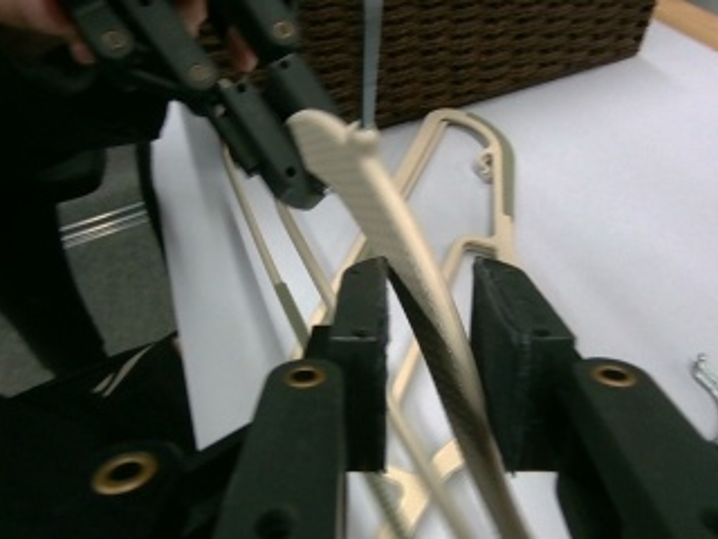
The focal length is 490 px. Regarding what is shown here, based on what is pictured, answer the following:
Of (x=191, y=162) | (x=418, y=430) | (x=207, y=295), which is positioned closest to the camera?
(x=418, y=430)

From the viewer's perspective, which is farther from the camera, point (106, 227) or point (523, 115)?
point (106, 227)

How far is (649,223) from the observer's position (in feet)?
0.977

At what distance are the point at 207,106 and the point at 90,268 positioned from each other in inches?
49.87

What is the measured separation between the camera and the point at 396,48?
345 millimetres

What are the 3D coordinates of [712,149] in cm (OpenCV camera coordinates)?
(25.6, -8.7, 33.6)

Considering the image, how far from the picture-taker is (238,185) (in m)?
0.366

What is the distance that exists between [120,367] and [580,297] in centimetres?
37.3

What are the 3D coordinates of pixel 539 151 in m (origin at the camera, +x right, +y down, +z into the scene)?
(0.135, -0.088, 0.355)

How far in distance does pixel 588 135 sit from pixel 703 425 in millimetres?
228

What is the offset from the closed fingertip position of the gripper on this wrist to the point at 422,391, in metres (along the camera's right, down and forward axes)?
(0.017, 0.055, 0.133)

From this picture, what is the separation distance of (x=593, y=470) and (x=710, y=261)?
0.280 metres

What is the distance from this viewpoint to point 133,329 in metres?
1.117

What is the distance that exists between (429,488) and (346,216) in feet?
0.600

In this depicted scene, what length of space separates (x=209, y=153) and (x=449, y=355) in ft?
1.146

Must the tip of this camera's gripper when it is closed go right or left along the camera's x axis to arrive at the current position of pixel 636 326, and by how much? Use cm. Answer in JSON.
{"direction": "right", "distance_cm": 13.3}

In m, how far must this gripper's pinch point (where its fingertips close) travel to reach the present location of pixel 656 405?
0.057

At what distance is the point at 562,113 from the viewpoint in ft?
1.257

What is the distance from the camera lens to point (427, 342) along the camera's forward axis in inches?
4.20

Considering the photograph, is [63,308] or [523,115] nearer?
[523,115]

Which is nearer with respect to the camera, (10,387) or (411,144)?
(411,144)

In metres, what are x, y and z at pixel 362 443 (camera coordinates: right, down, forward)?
(0.001, 0.029, 0.080)

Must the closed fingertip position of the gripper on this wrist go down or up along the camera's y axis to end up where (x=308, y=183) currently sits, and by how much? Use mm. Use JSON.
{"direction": "up", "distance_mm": 32}

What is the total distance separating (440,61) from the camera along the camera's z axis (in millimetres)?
363

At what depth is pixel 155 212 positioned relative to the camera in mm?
366

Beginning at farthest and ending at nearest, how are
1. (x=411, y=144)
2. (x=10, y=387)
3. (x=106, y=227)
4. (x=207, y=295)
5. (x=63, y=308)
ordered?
1. (x=106, y=227)
2. (x=10, y=387)
3. (x=63, y=308)
4. (x=411, y=144)
5. (x=207, y=295)

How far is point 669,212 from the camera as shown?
302 millimetres
